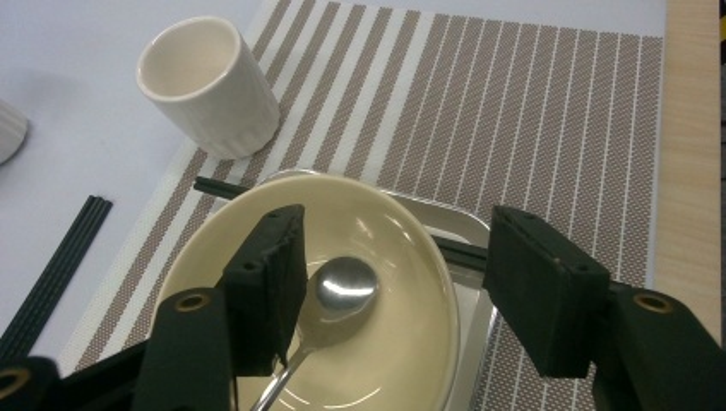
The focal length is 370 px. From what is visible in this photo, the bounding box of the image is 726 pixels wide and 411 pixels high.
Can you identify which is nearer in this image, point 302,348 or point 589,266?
point 589,266

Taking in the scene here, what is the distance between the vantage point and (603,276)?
0.066 m

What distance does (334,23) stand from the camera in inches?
11.72

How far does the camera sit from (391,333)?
0.184m

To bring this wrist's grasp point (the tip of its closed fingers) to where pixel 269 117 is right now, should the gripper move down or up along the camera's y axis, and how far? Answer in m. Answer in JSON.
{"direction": "up", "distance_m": 0.065}

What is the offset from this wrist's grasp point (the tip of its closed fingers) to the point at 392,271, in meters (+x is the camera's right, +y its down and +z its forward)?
(0.007, 0.027, 0.076)

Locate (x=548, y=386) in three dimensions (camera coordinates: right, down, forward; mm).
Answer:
(91, 88, 180)

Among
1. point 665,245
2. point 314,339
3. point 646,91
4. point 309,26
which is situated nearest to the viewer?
point 314,339

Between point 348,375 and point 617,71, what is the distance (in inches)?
9.84

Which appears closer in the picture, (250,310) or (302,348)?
(250,310)

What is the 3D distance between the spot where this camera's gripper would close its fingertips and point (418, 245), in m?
0.045

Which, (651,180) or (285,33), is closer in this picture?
(651,180)

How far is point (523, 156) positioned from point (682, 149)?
0.327ft

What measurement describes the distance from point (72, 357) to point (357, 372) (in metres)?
0.176

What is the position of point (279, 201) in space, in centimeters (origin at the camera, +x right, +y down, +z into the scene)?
(-3.7, -0.2, 16.9)

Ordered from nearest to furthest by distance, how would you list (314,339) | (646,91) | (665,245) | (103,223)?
(314,339) → (665,245) → (646,91) → (103,223)

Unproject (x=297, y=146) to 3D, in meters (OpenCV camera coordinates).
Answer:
(-0.045, -0.041, 0.256)

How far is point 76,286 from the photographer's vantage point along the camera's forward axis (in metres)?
0.241

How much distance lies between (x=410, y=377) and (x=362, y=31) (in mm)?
247

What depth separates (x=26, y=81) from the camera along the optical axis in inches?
13.02

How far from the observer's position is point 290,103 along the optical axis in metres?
0.272

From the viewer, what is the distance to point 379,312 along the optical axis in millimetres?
188

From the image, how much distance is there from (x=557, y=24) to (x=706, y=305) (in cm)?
19.8

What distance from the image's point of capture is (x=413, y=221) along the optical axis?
0.148 metres

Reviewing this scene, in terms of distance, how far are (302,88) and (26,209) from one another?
8.73 inches

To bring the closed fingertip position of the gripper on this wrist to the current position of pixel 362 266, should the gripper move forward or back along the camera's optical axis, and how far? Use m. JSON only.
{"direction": "forward", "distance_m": 0.077}

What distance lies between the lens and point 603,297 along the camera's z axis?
0.068 m
